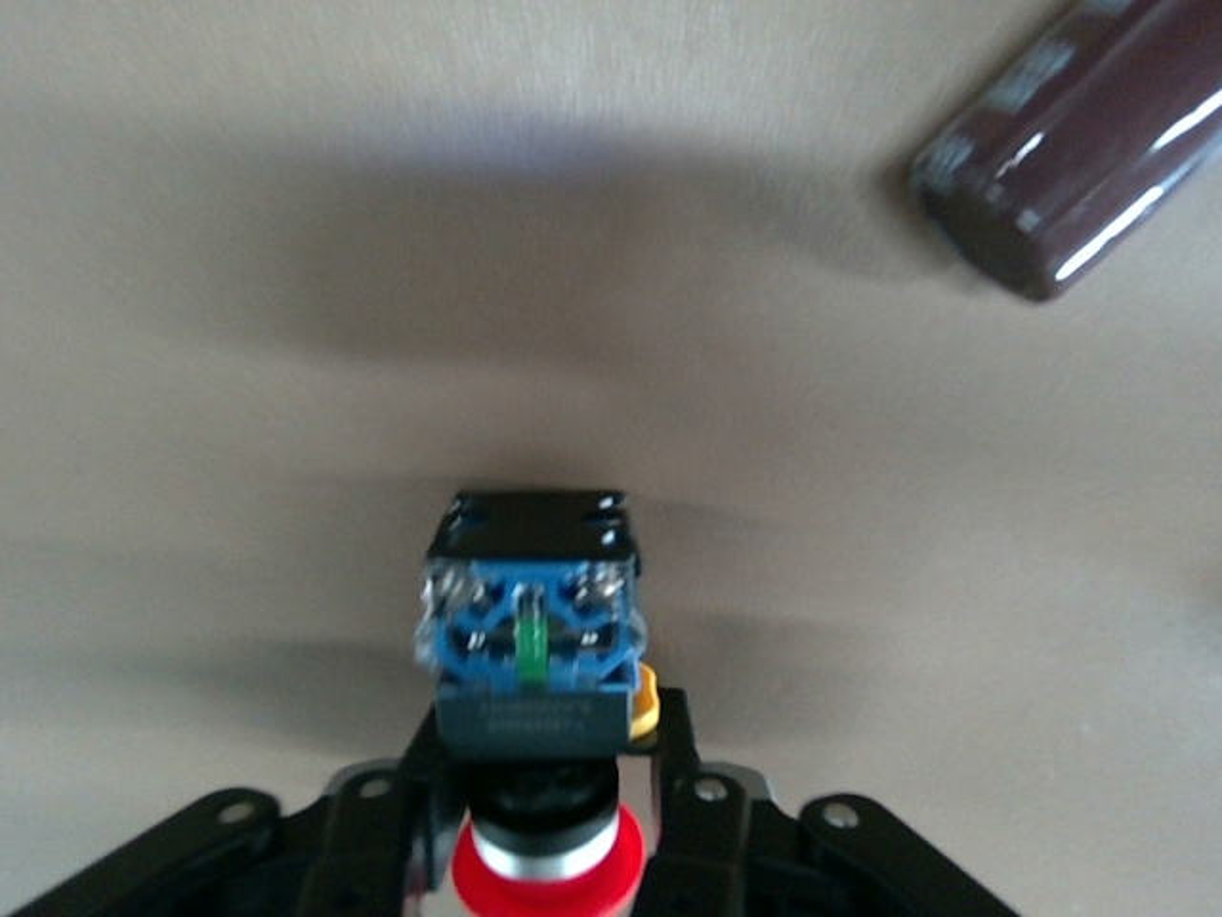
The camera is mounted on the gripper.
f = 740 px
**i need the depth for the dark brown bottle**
Approximately 99 mm

